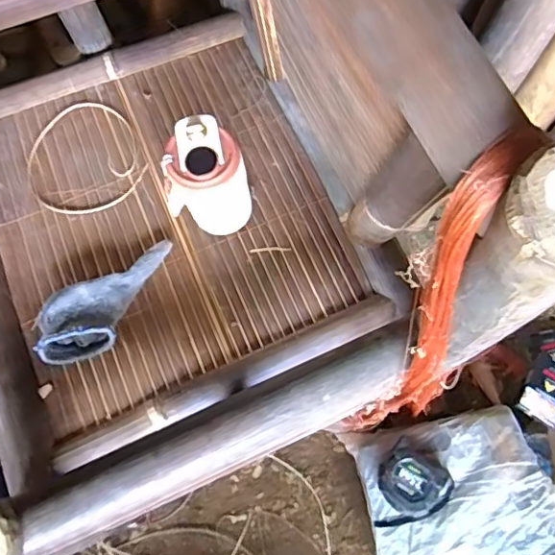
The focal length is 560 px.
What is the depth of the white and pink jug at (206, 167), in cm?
63.5
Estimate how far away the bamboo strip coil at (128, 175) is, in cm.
73.1
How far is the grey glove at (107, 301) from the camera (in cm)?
63.7
